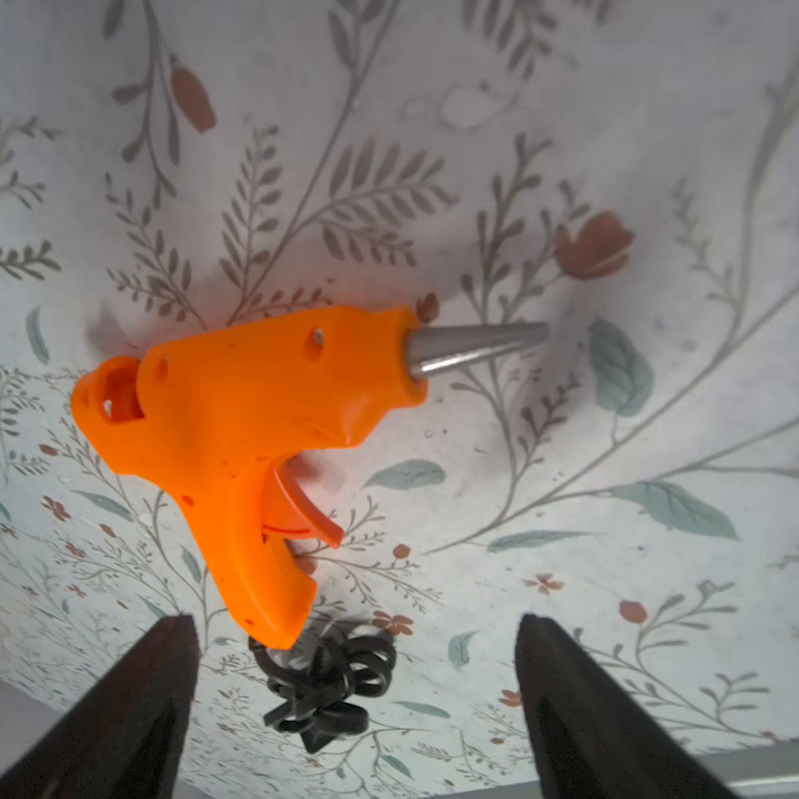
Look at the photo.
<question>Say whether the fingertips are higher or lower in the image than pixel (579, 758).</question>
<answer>higher</answer>
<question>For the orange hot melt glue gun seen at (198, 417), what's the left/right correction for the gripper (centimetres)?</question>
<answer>4 centimetres to the left</answer>
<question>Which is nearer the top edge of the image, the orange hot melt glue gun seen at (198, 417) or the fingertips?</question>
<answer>the orange hot melt glue gun seen at (198, 417)</answer>
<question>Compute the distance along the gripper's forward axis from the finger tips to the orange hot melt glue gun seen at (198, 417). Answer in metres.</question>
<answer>0.03 metres</answer>
